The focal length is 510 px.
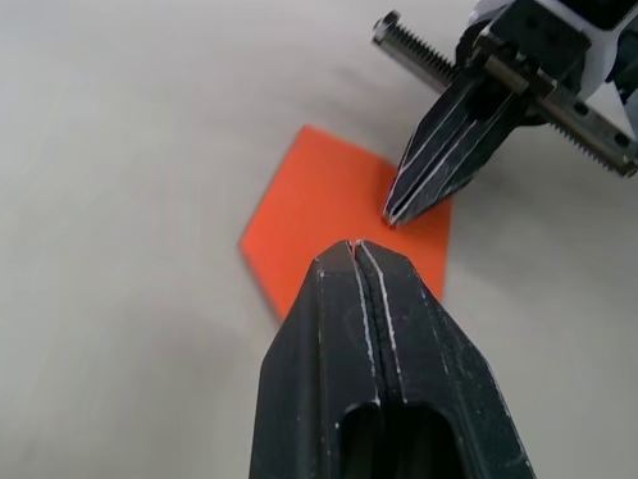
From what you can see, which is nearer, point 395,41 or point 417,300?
point 417,300

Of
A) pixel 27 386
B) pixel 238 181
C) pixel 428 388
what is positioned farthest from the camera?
pixel 238 181

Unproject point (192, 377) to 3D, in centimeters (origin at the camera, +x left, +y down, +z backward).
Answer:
(3.3, 3.6, -13.2)

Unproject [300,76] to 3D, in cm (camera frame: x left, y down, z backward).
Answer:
(0.9, -7.6, -23.2)

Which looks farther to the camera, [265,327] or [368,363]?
[265,327]

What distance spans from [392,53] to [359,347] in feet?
0.63

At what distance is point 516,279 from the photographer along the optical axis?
0.19 meters

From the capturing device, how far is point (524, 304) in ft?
0.60

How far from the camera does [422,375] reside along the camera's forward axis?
2.42 inches

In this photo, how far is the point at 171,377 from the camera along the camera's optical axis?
5.12 inches

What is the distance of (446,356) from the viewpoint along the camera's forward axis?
0.212 ft

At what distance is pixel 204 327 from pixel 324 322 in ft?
0.27

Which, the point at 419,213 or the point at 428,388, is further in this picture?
the point at 419,213

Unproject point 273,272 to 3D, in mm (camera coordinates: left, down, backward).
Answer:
(15, 10, -162)

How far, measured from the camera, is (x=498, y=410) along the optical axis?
6.1 cm

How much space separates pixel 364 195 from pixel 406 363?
13.6 centimetres

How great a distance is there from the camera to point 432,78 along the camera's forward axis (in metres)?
0.22

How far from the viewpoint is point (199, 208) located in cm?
16.9

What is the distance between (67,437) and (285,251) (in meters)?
0.08

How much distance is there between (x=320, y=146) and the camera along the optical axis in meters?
0.20

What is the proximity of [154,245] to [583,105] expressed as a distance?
166 millimetres

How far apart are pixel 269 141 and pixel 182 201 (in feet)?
0.15

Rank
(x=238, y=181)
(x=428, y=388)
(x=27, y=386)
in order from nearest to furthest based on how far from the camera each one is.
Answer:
(x=428, y=388) → (x=27, y=386) → (x=238, y=181)
